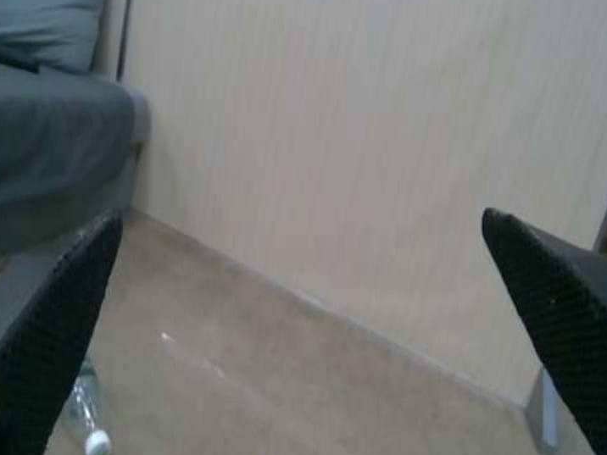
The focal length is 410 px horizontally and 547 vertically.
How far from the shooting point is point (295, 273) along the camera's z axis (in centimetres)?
118.5

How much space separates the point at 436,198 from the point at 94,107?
34.36 inches

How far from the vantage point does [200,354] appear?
0.84 metres

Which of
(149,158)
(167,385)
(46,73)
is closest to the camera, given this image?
(167,385)

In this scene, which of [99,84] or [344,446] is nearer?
[344,446]

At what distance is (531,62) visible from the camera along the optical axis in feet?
3.15

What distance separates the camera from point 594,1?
2.988 feet

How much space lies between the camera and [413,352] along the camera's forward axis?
1.15 metres

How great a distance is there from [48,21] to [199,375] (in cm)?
83.3

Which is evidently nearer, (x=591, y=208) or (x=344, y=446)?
(x=344, y=446)

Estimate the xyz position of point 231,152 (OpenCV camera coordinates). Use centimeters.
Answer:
(-20.7, -16.2, 116.8)

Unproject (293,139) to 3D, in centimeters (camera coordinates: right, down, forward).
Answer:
(-2.8, -18.2, 112.0)

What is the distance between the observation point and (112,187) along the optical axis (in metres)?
1.15

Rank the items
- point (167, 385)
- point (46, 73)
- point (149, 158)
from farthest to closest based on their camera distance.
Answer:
1. point (149, 158)
2. point (46, 73)
3. point (167, 385)

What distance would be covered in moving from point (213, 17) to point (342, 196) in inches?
20.45

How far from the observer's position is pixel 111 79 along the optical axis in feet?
3.99

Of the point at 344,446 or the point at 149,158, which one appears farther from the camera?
the point at 149,158

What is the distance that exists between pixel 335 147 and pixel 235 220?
336mm

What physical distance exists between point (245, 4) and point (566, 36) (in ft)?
2.49

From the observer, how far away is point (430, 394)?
1027 mm

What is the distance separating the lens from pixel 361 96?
106.0 centimetres

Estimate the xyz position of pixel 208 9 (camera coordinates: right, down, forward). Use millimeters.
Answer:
(-265, -459, 1114)

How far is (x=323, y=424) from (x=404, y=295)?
16.50 inches
